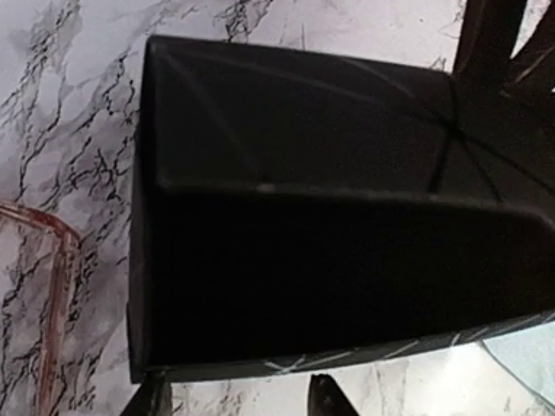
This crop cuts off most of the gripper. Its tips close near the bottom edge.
You point straight at the black case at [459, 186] after moving 2.3 cm right and 6.3 cm up.
I need to move sideways to line up with the pale blue cloth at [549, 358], and the move is 14.5 cm right.
The gripper's remaining advance to be level with the pale blue cloth is 6.0 cm.
